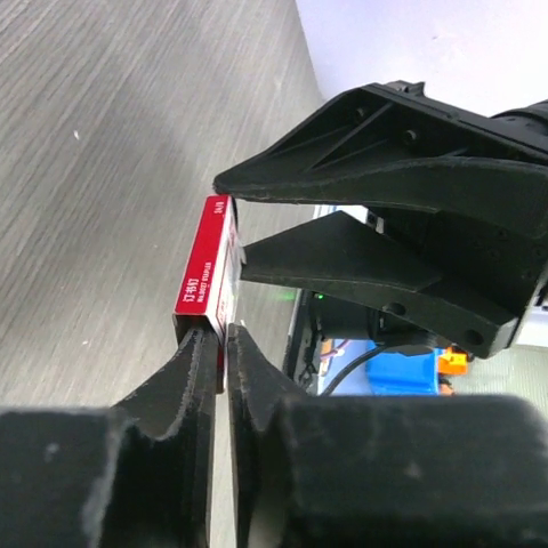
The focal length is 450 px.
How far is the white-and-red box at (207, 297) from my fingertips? 0.6in from the fingertips.
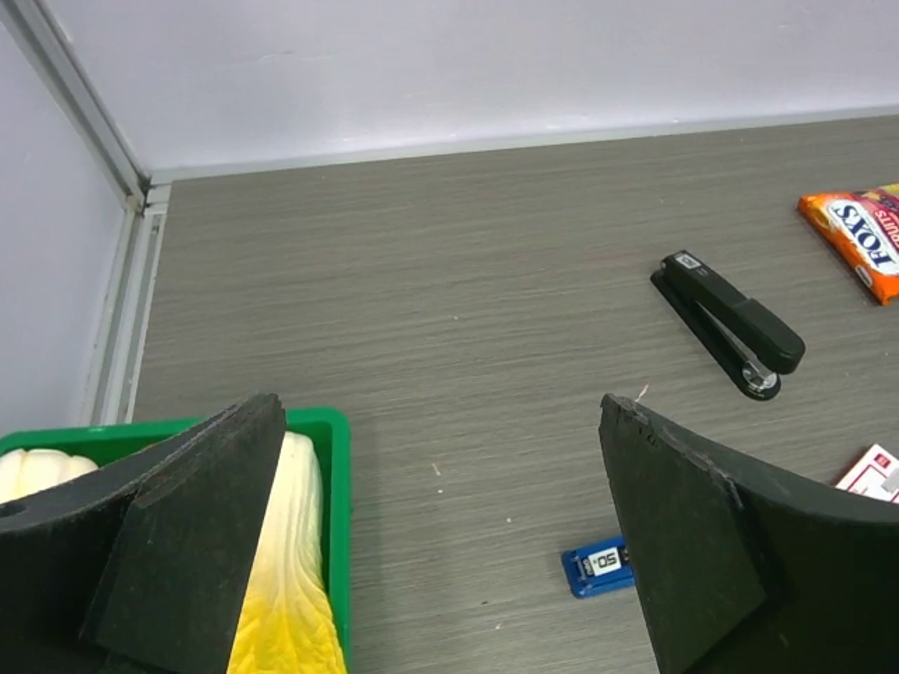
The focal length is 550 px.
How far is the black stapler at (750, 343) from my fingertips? 15.3in from the fingertips.
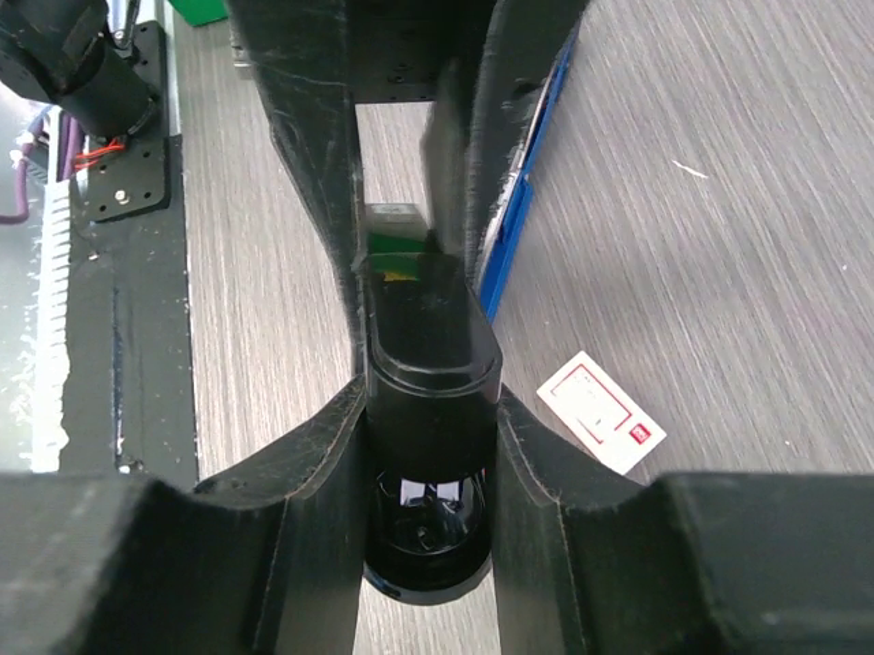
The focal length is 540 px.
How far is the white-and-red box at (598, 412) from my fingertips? 7.7in from the fingertips.
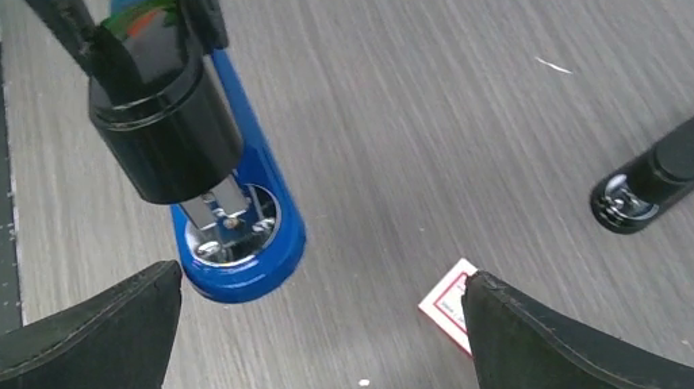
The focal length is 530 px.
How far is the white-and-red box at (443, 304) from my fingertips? 6.3in from the fingertips.
